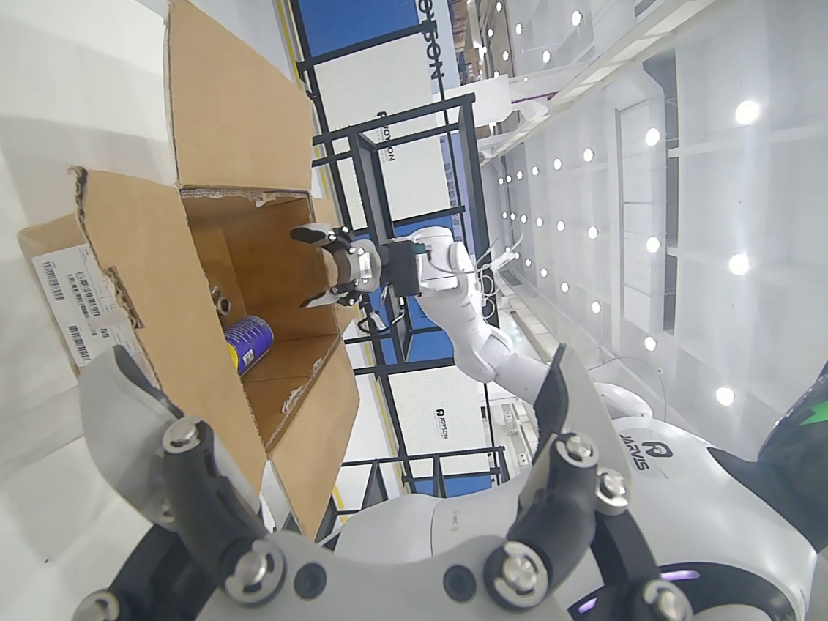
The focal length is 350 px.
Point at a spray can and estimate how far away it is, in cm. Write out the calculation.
Location: (249, 340)
Edge pixels: (237, 321), (259, 359)
Size in pixels = sqrt((259 - 237)^2 + (359 - 321)^2) = 44 px
True size: about 5.9 cm
Depth = focal length * true size / size in pixels = 350 * 5.9 / 44 = 46.9 cm
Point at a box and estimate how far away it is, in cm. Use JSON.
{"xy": [226, 114], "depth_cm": 27.4}
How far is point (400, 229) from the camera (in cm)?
325.8
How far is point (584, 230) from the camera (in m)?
5.38
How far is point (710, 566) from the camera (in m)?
0.33
